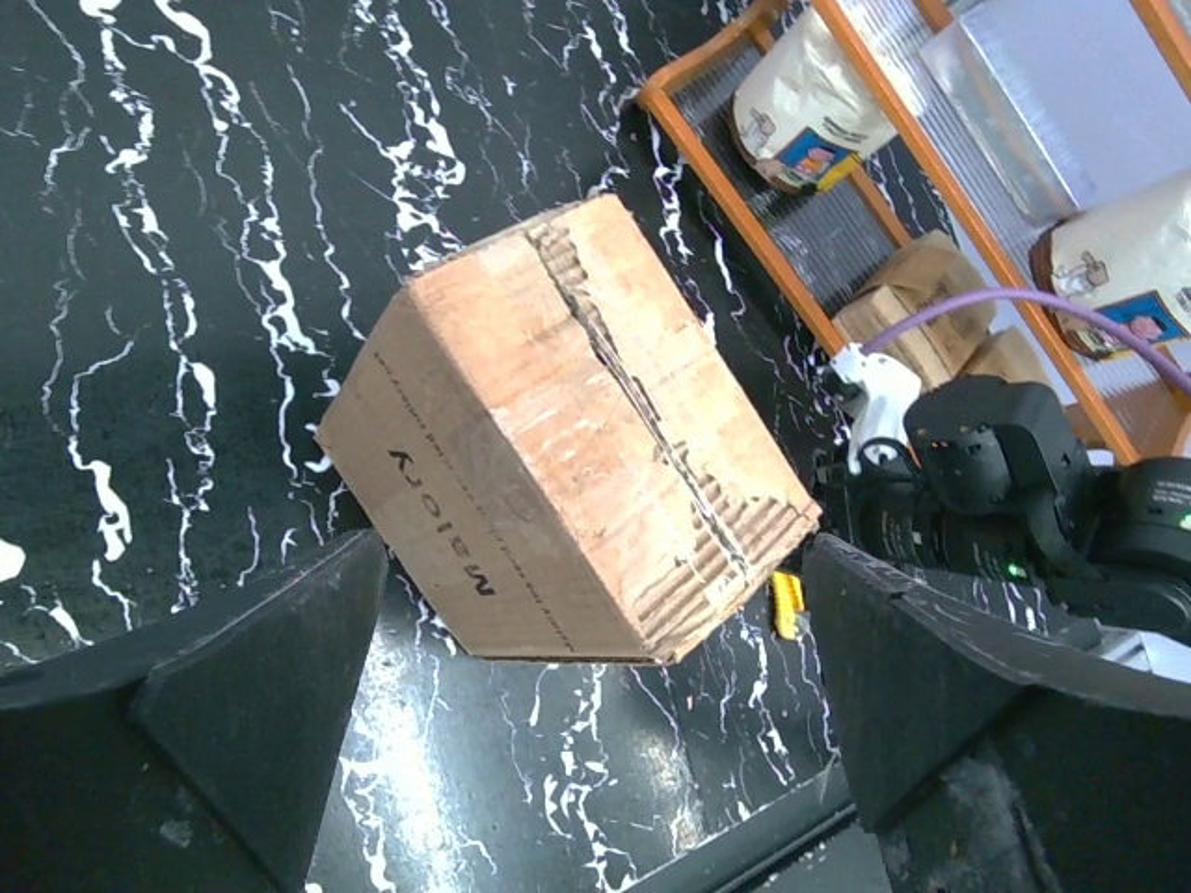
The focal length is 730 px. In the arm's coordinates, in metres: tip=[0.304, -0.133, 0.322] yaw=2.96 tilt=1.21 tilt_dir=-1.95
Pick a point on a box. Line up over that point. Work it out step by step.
Box: at (540, 426)
Going straight down, the gripper lands at: (338, 624)
Error right in the picture ≈ 0.028 m
Error up in the picture ≈ 0.059 m
Picture right, in the arm's axes = (cos(yaw), sin(yaw)) = (cos(2.96), sin(2.96)) = (-0.984, 0.181)
Picture up, in the arm's axes = (-sin(yaw), cos(yaw)) = (-0.181, -0.984)
Move = error right · picture right + error up · picture up = 0.028 · (-0.984, 0.181) + 0.059 · (-0.181, -0.984) = (-0.038, -0.053) m
New position = tip + move = (0.304, -0.133) + (-0.038, -0.053) = (0.266, -0.186) m
Distance to move = √((-0.038)² + (-0.053)²) = 0.065 m
Lined up already (within 0.02 m)? 0.065 ≥ 0.02, so no
